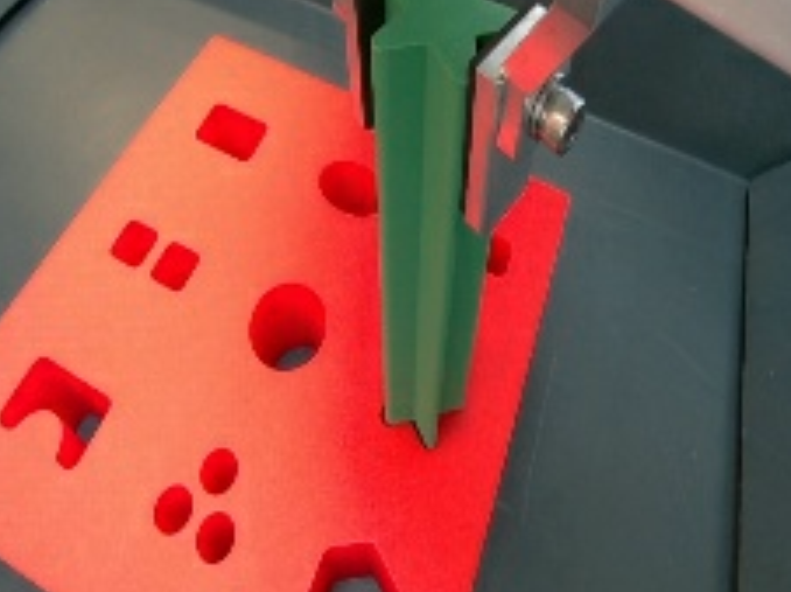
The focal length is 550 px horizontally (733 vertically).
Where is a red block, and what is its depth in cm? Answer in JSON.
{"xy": [180, 439], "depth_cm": 23.4}
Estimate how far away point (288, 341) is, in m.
0.293
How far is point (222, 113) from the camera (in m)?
0.318
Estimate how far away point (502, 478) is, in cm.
28.7
